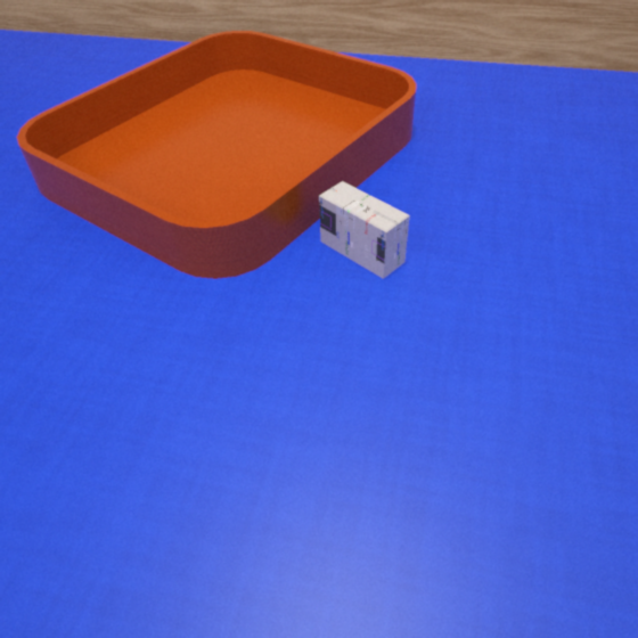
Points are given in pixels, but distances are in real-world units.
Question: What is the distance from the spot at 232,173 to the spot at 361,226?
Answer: 5.7 inches

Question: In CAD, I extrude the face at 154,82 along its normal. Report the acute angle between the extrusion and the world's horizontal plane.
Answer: 0 degrees

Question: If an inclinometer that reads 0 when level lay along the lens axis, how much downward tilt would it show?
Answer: 47 degrees

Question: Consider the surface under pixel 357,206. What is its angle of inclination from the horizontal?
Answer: 1 degree

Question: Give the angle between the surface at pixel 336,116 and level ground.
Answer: 0 degrees

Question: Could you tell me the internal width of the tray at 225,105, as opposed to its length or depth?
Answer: 8.7 inches

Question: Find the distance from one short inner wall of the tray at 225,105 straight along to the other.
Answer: 9.9 inches

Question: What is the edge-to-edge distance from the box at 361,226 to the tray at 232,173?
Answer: 0.7 inches

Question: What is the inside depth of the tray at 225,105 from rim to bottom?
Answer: 1.4 inches

